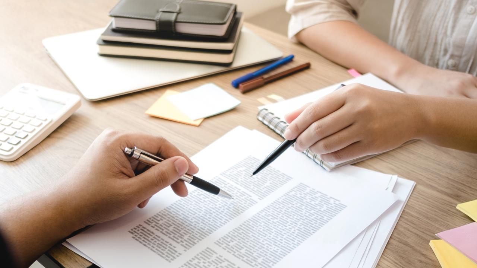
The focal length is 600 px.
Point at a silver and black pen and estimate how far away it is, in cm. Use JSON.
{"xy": [184, 178], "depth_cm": 61.0}
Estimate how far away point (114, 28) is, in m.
0.815
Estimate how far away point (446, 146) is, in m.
0.693
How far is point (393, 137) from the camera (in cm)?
64.9
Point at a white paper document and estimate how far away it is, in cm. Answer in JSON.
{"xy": [248, 220], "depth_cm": 60.2}
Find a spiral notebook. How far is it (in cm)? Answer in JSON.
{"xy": [298, 102], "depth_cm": 76.1}
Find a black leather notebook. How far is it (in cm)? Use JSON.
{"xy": [178, 39], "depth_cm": 81.1}
